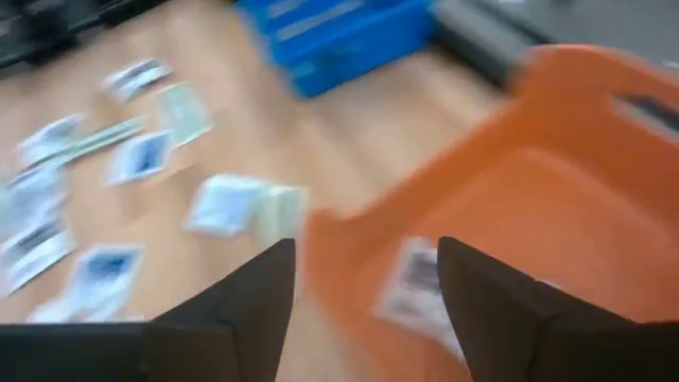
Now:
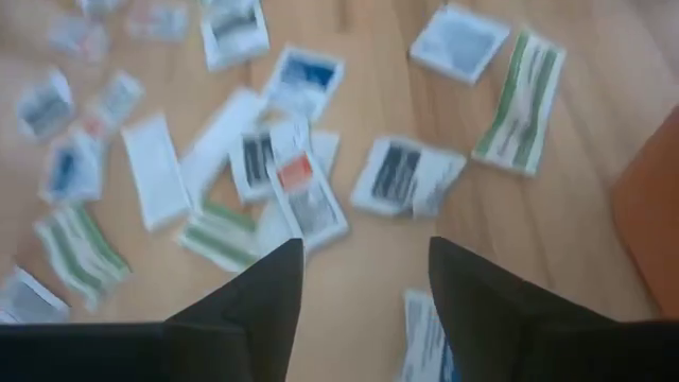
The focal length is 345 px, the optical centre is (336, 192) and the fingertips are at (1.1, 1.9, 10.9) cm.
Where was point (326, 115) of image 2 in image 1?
[132, 297]
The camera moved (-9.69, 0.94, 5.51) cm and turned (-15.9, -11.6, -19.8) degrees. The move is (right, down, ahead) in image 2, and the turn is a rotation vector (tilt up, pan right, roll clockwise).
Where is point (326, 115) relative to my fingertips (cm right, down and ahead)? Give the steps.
In image 1: (132, 297)
Lens distortion: small
With the camera's turn undone = (132, 297) rotated by (15.9, 11.6, 19.8) degrees = (214, 140)
Disparity in x = 214 - 326 = -112 px
Pixels from centre = 214 - 336 = -122 px
Depth = (focal length * move right - pixels from centre * move ahead) / disparity = (345 * (-9.69) - (-122) * 5.51) / (-112) = (-3343.05 - (-672.22)) / (-112) = -2670.83 / (-112) = 23.8 cm
Right of the camera = (x - centre x) * depth / focal length = (326 - 336) * 23.8 / 345 = -0.7 cm
Down from the camera = (y - centre y) * depth / focal length = (115 - 192) * 23.8 / 345 = -5.3 cm
From the fingertips = (right, down, depth) - fingertips = (-0.7, -5.3, 23.8) - (1.1, 1.9, 10.9) = (-1.8, -7.2, 12.9) cm
Between the fingers? no
